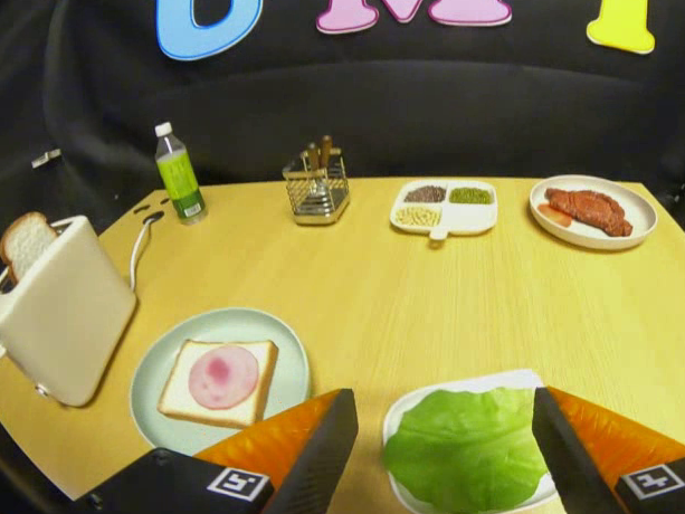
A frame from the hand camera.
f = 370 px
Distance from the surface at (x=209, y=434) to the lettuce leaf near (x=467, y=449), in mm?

About 216 mm.

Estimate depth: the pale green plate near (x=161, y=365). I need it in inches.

About 13.5 in.

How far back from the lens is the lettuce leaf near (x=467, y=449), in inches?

About 7.9 in.

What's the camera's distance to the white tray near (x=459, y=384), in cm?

About 27.8 cm.

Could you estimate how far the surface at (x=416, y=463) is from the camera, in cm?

About 20.7 cm.

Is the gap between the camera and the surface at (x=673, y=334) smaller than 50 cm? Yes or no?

Yes.

